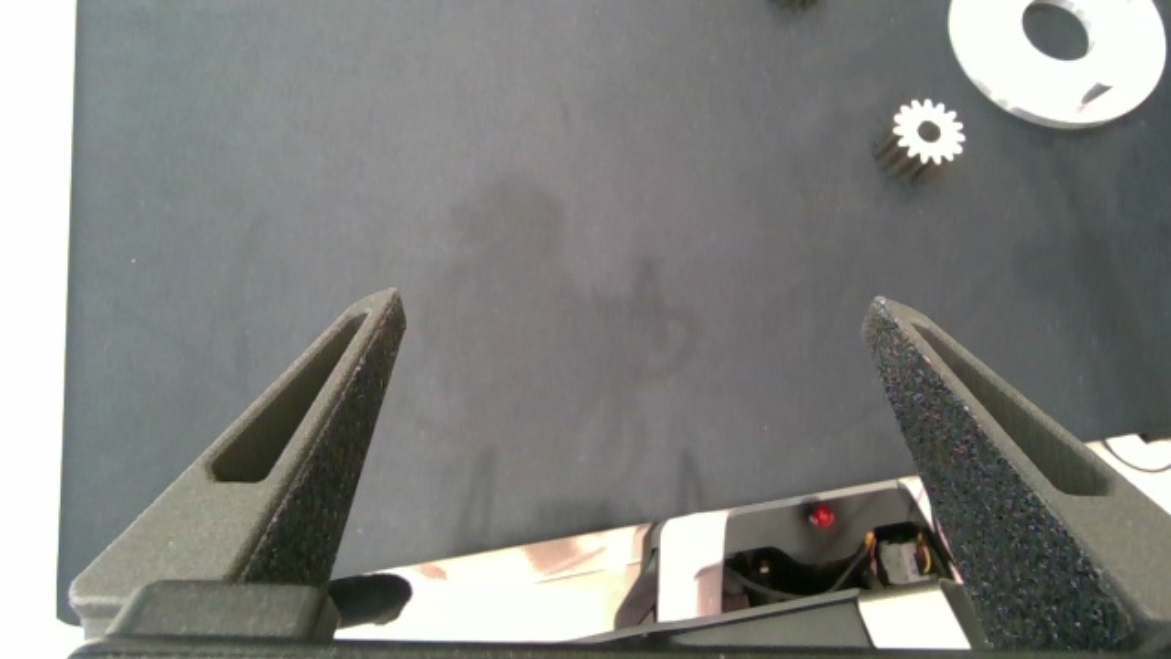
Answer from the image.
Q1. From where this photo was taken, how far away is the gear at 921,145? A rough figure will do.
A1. The depth is 34 cm.

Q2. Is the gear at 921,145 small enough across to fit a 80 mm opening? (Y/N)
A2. Y

